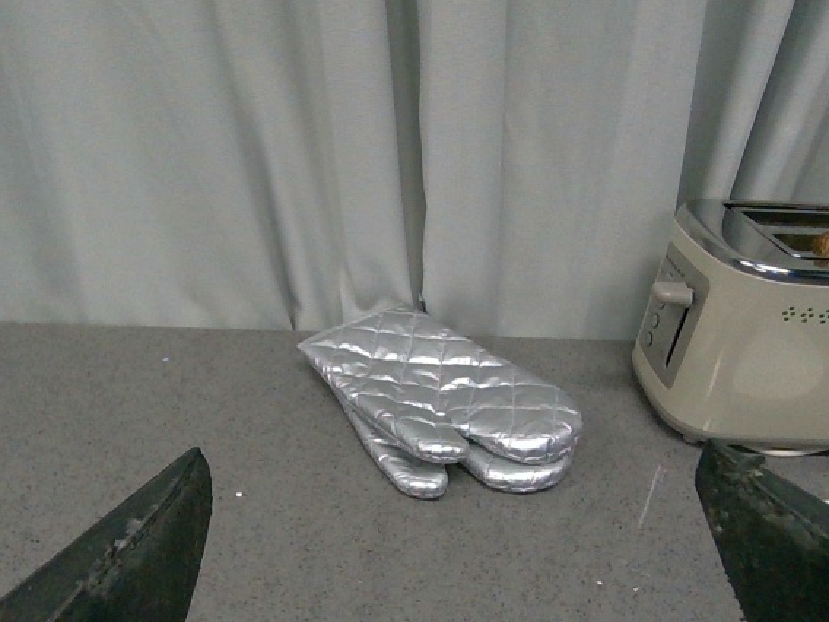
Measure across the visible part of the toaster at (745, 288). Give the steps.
True size ≈ 22.6 cm
Edge pixels: (745, 203), (745, 446)
Apparent size = 446 - 203 = 243 px
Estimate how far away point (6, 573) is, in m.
0.401
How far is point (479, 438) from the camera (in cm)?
48.4
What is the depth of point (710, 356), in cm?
48.1
